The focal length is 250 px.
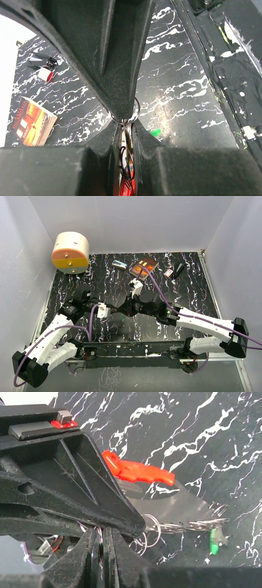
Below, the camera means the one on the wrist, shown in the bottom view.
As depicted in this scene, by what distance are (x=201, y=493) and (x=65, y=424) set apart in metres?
0.253

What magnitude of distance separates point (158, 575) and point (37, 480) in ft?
0.388

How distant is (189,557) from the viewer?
35.0 centimetres

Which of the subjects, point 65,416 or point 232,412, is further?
point 232,412

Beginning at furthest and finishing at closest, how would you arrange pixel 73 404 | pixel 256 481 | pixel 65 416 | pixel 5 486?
pixel 73 404
pixel 256 481
pixel 65 416
pixel 5 486

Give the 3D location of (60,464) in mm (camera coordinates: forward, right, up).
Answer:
(158, -46, 17)

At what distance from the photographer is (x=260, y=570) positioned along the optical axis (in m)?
0.035

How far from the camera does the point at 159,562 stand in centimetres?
36.7

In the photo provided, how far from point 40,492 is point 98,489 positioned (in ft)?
0.142

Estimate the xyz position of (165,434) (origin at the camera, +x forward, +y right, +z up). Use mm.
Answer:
(420, 56, 92)

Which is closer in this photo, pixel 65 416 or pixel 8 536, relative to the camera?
pixel 65 416

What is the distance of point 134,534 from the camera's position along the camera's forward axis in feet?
0.525

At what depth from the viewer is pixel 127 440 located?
17.87 inches

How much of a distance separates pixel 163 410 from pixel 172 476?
0.694ft

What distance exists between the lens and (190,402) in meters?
0.413

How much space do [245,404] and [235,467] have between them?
0.313 feet

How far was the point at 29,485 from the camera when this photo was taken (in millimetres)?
125

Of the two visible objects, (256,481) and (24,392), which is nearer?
(256,481)

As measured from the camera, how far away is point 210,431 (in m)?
0.385

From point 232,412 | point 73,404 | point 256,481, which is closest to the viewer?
point 256,481

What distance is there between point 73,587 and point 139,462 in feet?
1.258

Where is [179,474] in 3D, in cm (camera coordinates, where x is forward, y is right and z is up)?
(39.0, 7.3, 2.3)

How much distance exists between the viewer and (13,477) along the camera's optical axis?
118 mm
